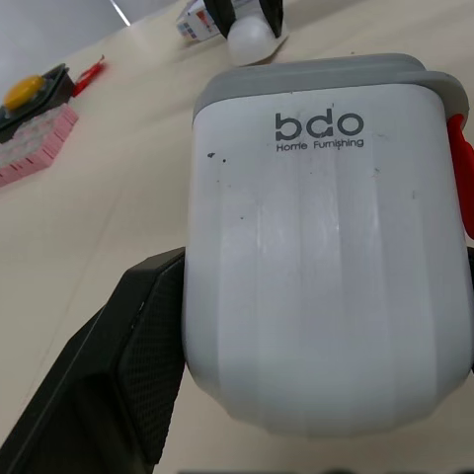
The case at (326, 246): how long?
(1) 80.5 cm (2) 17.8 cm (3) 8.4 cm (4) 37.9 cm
3
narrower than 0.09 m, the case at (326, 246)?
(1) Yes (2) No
1
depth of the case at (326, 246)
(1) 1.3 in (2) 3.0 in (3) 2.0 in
2
